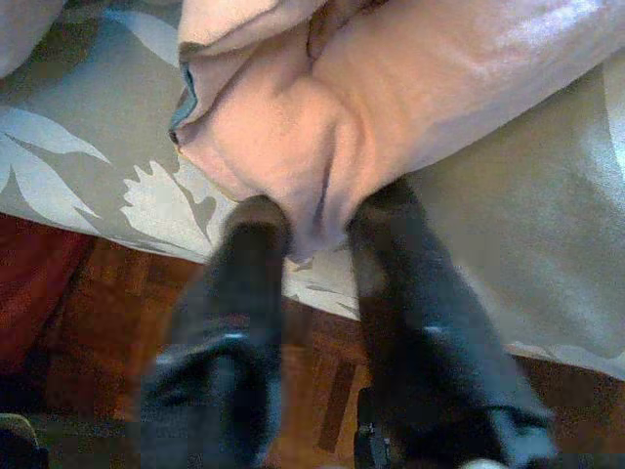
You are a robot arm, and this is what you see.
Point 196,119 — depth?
~82 mm
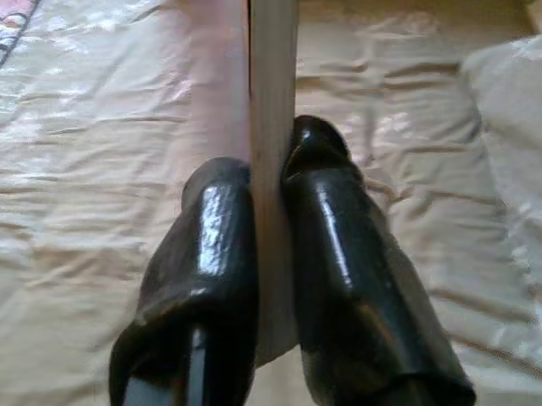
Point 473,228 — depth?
~441 mm
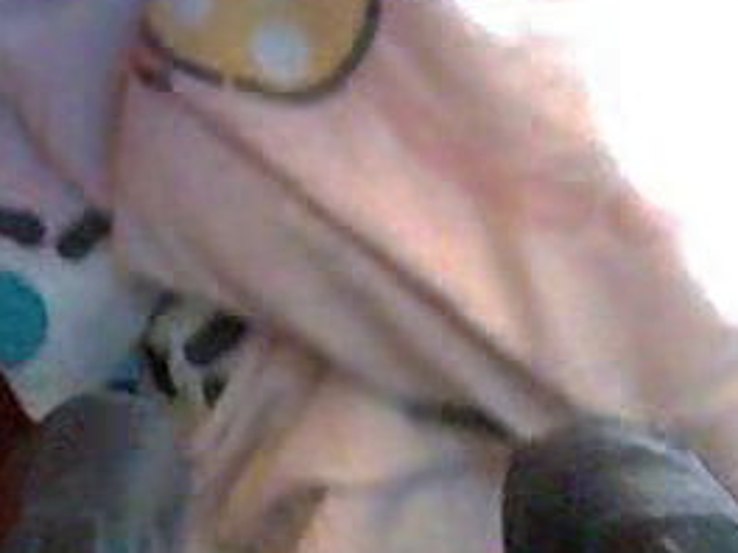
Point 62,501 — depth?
~72 mm
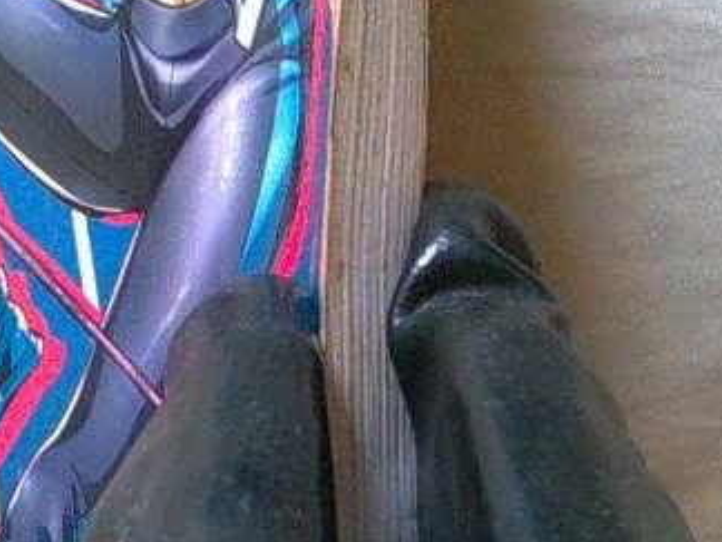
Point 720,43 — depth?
~143 mm
